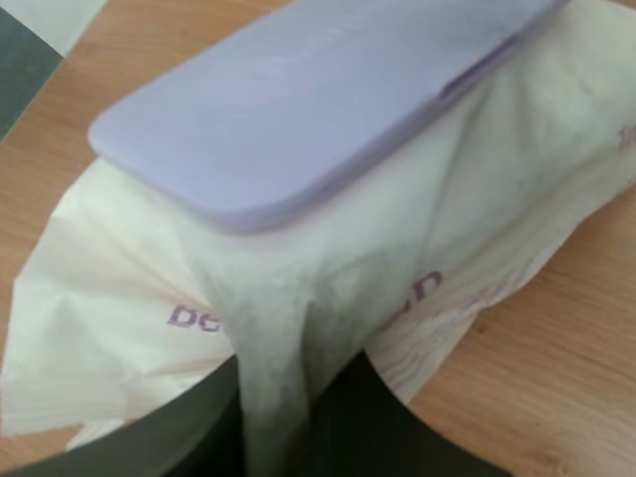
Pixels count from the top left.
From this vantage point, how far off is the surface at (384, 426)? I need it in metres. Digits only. 0.078
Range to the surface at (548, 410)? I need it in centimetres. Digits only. 14.6
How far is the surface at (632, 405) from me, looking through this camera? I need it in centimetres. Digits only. 13.8
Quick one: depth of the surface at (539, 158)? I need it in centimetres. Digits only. 13.0
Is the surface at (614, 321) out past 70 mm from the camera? Yes
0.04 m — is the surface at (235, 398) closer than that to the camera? No
